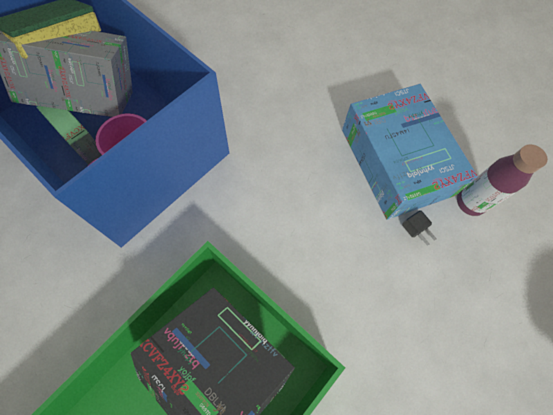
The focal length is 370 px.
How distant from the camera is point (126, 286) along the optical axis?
1.563ft

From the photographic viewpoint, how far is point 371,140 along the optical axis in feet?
1.615

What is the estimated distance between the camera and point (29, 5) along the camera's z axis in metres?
0.495

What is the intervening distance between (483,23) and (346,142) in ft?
1.193

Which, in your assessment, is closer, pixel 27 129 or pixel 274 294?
pixel 274 294

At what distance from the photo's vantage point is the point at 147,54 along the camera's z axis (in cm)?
49.5

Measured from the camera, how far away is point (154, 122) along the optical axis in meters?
0.373

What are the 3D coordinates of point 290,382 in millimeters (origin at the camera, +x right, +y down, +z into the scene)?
(17, 206, 438)

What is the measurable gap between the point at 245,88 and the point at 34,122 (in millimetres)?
320

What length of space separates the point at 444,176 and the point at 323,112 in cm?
20.9

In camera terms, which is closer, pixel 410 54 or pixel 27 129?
pixel 27 129

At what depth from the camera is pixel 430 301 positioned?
0.481 meters

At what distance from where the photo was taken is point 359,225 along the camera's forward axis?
1.696 feet

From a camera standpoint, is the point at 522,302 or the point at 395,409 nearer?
the point at 395,409

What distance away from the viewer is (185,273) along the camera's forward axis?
423mm

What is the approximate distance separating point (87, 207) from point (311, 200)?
0.284 meters

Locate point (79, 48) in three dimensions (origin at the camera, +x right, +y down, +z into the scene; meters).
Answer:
(-0.226, -0.182, 0.427)
